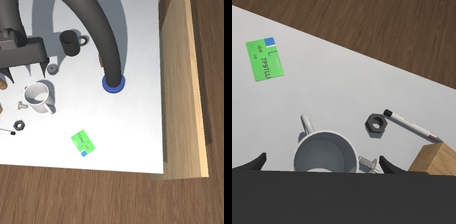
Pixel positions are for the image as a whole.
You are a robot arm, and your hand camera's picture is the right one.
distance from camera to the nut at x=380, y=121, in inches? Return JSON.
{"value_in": 13.5}
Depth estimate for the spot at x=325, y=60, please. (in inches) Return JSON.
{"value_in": 14.3}
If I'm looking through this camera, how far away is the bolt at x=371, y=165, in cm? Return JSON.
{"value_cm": 30.6}
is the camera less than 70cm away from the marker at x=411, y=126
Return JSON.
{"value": true}
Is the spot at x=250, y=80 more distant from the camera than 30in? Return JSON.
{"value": false}
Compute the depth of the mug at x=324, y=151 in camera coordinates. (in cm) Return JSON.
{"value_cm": 31.0}
